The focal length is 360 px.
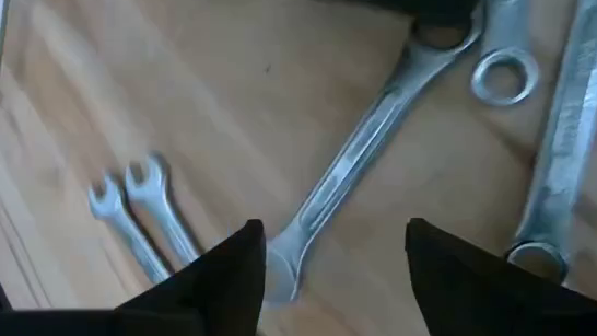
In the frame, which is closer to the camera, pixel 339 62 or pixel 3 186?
pixel 339 62

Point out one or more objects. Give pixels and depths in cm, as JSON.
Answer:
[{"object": "wrench", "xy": [367, 139], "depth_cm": 12.2}]

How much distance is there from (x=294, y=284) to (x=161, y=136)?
9.0cm

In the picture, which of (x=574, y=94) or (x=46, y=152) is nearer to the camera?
(x=574, y=94)

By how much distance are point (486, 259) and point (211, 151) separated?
4.41 inches

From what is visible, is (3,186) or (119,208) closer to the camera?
(119,208)

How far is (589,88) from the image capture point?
0.095m

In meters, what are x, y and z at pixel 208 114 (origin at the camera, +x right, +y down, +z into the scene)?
(-0.039, -0.023, 0.152)

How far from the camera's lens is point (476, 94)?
0.354 feet

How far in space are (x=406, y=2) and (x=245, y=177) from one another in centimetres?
8.5

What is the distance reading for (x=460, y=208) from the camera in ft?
0.358

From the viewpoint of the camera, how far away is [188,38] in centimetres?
15.8

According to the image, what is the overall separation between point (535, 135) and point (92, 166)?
0.195 meters

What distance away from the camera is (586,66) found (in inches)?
3.76

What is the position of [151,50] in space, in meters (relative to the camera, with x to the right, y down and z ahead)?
(-0.069, -0.055, 0.167)

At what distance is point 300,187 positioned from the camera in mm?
133

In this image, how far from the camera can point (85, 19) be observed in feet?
0.618

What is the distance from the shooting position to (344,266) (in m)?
0.125
